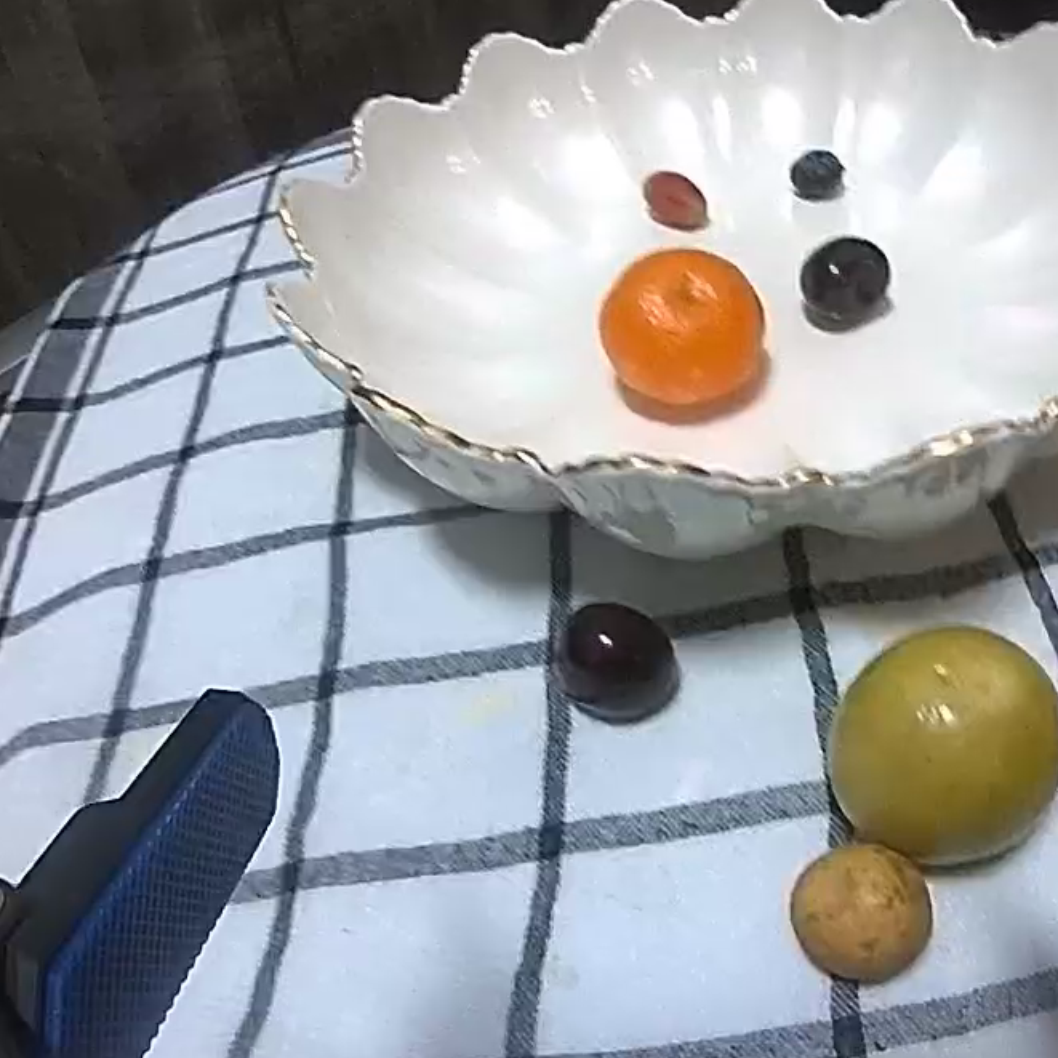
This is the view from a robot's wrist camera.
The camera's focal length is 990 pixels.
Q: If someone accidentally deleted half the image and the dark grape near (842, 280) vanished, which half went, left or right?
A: Right
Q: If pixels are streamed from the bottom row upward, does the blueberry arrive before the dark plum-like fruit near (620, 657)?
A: No
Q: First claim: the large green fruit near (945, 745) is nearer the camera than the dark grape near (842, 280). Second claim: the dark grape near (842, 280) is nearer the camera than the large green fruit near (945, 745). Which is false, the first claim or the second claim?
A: The second claim
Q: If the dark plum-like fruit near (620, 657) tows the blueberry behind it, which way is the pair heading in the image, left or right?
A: Left
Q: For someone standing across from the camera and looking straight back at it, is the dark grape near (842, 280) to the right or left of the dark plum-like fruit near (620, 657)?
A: Left
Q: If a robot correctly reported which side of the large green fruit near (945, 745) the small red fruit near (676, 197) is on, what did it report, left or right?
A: Left
